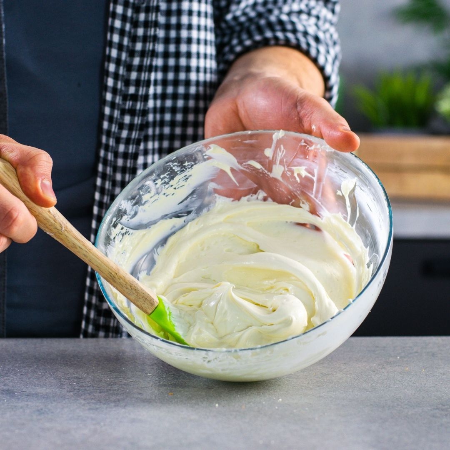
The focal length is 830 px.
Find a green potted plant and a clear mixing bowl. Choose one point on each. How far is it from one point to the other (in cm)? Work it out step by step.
Green potted plant: at (398, 101), depth ≈ 141.4 cm
Clear mixing bowl: at (201, 194), depth ≈ 68.5 cm
Gap across the image ≈ 36.6 cm
Depth gap = 141.4 - 68.5 = 72.9 cm
Straight-line distance = √(gap across the image² + depth gap²) = √(36.6² + 72.9²) = 81.6 cm
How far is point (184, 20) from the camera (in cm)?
75.7
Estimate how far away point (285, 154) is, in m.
0.656
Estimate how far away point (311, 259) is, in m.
0.624
